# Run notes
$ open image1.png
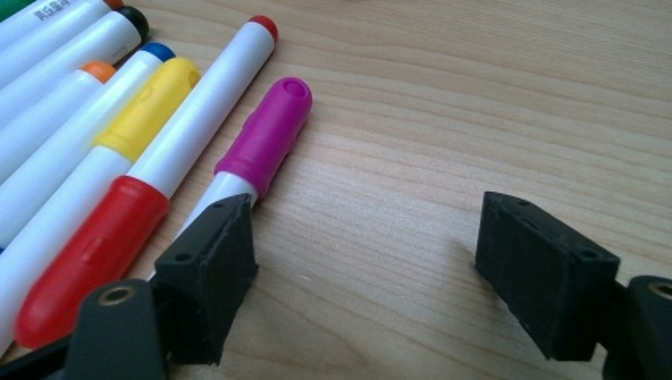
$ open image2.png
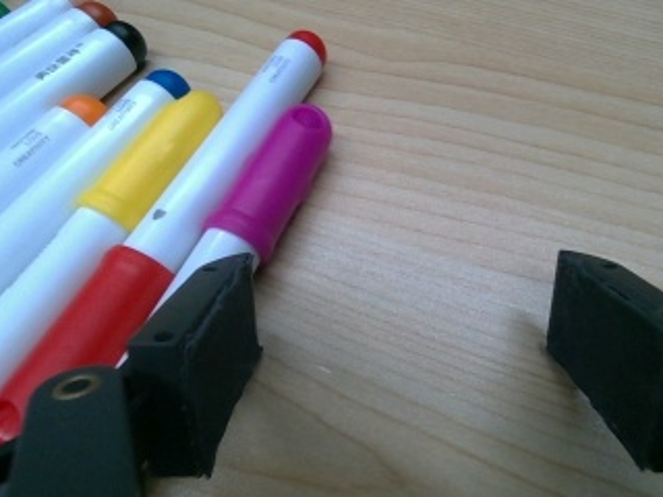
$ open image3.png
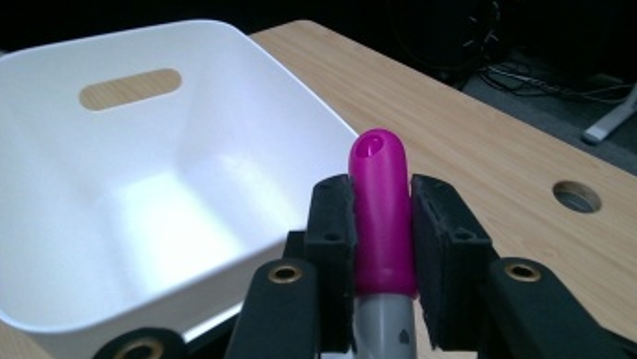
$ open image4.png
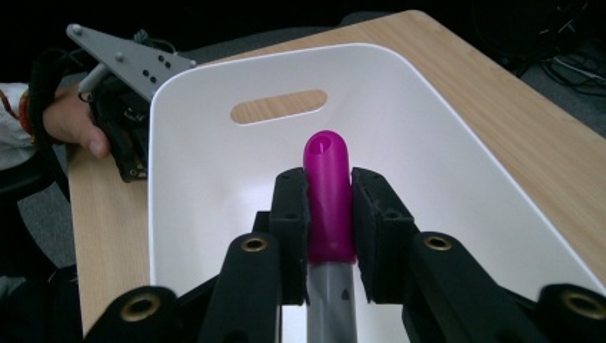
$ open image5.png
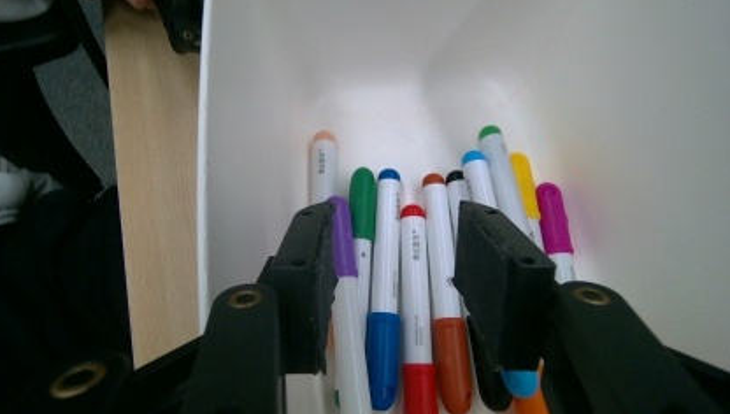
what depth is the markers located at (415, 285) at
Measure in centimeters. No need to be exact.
Around 21 centimeters

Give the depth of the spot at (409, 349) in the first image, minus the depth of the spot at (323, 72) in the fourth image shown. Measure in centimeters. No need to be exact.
-15 centimeters

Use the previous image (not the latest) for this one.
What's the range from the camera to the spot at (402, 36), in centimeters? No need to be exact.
Around 51 centimeters

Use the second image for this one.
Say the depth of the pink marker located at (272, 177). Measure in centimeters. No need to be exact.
Around 11 centimeters

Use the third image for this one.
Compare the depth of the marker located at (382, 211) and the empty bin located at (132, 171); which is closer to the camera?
The marker

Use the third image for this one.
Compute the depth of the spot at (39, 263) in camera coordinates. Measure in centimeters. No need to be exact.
Around 23 centimeters

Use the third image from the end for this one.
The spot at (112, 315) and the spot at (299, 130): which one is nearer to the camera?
The spot at (112, 315)

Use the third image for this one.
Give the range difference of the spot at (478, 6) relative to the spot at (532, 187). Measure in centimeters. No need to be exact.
Around 136 centimeters

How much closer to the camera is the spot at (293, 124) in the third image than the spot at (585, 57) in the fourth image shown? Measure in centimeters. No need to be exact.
131 centimeters

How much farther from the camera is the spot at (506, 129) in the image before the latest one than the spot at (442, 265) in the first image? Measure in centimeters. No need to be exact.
29 centimeters

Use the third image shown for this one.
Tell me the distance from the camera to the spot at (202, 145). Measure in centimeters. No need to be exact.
Around 42 centimeters

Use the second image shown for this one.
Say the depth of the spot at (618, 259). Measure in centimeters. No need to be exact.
Around 11 centimeters

